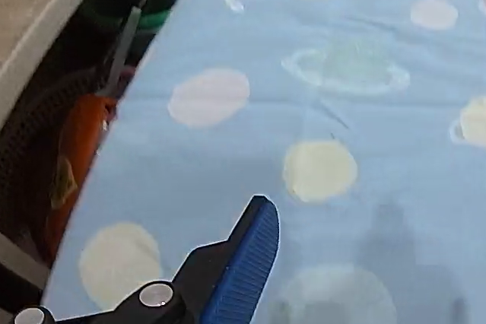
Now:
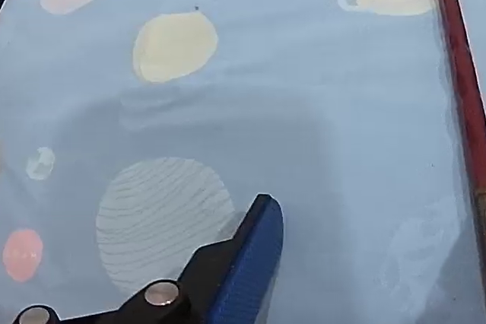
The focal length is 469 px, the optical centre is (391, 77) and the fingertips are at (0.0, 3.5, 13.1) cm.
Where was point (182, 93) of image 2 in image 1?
[335, 211]
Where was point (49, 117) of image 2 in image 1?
[200, 223]
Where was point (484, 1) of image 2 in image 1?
out of view
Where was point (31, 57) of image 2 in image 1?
[175, 167]
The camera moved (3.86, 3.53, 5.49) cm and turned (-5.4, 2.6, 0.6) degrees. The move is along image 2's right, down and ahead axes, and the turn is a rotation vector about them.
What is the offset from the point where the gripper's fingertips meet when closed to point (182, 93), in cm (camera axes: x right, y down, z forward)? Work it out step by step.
Same point in image 1: (335, 211)
Lens distortion: too large to triangulate
Depth by eye ≈ 15.0 cm
Right of the camera ≈ -7.2 cm
Down from the camera ≈ 0.6 cm
Offset = (right, down, depth) - fingertips = (-7.2, 0.6, 15.0) - (0.0, 3.5, 13.1) = (-7.2, -2.9, 1.9) cm
Between the fingers? no
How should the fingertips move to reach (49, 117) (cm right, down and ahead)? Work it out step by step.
Same point in image 1: (200, 223)
Lens distortion: too large to triangulate
Depth by eye ≈ 14.3 cm
Right of the camera ≈ -13.0 cm
Down from the camera ≈ 1.5 cm
Offset = (right, down, depth) - fingertips = (-13.0, 1.5, 14.3) - (0.0, 3.5, 13.1) = (-13.0, -2.0, 1.2) cm
Between the fingers? no
